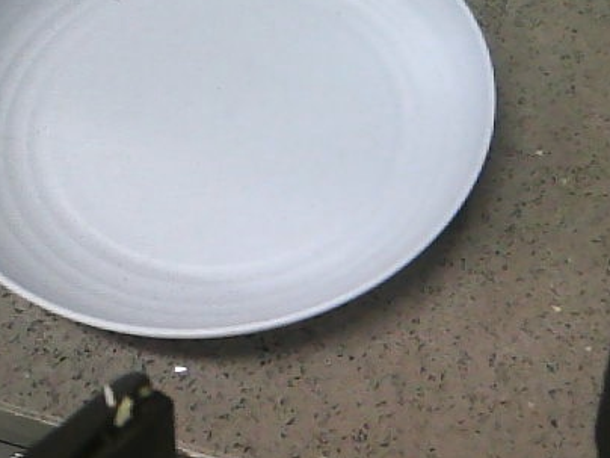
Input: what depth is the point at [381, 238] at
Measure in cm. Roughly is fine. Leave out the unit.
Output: 29
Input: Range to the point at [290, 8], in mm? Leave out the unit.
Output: 358
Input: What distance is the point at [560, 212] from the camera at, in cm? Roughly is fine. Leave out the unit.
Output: 30
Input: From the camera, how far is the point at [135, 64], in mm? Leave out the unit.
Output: 345
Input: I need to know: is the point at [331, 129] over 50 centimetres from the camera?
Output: no
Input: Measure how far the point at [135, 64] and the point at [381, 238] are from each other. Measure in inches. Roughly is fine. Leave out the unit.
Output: 6
